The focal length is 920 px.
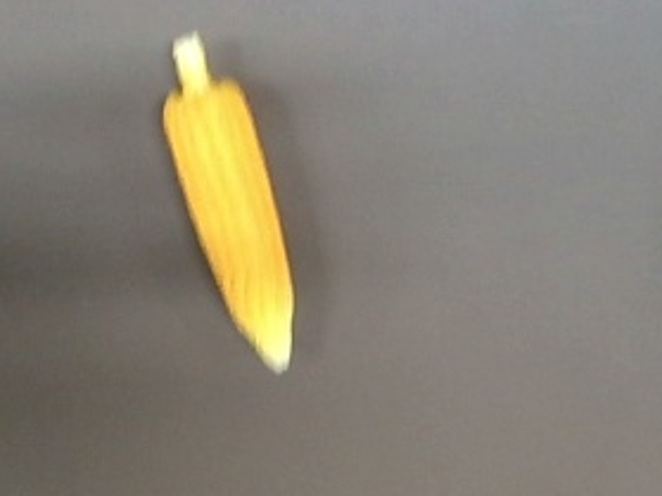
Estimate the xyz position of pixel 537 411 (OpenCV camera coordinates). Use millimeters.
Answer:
(135, 107, 613)

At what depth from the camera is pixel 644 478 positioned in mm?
625

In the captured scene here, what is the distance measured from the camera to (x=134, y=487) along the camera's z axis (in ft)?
2.11

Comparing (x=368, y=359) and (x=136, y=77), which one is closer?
(x=136, y=77)

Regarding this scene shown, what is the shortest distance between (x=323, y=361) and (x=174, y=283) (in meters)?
0.11

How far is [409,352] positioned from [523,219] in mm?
114

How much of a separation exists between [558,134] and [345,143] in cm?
13.0

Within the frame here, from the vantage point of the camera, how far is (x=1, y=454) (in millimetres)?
639

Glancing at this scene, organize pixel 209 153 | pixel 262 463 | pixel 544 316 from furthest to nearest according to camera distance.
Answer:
pixel 262 463 > pixel 544 316 > pixel 209 153

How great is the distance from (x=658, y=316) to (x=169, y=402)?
1.063 feet

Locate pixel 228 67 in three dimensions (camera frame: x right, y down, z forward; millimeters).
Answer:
(-62, -110, 554)

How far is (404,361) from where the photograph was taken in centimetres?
60.7

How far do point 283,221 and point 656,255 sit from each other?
9.21 inches

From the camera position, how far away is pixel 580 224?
575mm

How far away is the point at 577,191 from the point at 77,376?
0.35m

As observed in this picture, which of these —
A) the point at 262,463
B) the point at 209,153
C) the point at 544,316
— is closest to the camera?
the point at 209,153

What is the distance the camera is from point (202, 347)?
2.000 ft

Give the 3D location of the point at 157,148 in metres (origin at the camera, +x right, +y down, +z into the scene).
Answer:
(-0.109, -0.063, 0.571)

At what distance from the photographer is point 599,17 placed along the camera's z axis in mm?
537

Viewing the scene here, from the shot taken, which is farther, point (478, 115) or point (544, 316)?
point (544, 316)

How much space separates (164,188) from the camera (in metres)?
0.58

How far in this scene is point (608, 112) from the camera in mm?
554

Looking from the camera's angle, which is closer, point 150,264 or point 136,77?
point 136,77
